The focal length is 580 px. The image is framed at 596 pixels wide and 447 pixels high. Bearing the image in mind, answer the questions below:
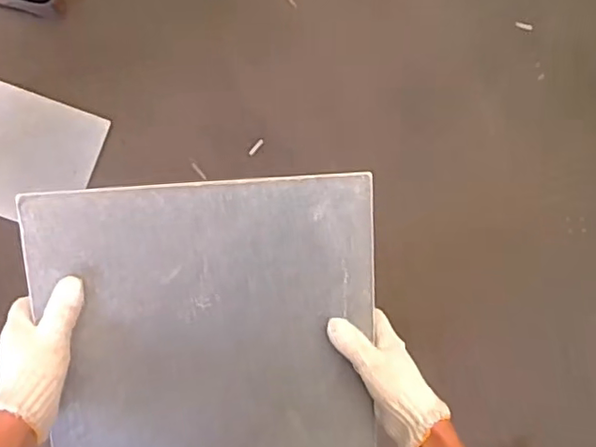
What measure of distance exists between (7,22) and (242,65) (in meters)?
0.574

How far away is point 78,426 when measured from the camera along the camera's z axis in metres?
0.502

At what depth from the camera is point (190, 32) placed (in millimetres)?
1524

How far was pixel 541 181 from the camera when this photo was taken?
5.266ft

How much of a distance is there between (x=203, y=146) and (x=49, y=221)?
980mm

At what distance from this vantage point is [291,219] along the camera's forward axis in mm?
512

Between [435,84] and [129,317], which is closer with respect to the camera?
[129,317]

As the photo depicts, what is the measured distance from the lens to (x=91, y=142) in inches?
53.39

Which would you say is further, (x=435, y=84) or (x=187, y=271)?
(x=435, y=84)

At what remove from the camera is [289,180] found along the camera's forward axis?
510 millimetres

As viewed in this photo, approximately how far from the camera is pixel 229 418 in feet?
1.708

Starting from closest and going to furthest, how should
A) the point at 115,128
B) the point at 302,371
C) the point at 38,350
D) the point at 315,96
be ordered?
the point at 38,350
the point at 302,371
the point at 115,128
the point at 315,96

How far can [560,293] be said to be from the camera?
61.53 inches

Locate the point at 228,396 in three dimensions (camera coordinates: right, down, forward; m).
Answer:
(-0.064, 0.159, 0.520)

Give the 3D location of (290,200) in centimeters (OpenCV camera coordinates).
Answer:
(-0.7, -2.0, 51.0)

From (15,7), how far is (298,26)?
0.692m

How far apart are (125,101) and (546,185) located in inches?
43.85

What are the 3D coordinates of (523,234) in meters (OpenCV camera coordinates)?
(0.616, 0.033, 1.635)

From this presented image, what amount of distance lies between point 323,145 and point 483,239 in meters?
0.539

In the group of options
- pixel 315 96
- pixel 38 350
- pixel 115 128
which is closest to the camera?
pixel 38 350

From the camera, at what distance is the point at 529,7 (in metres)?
1.727

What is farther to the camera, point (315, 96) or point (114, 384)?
point (315, 96)

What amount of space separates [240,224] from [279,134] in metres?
1.042
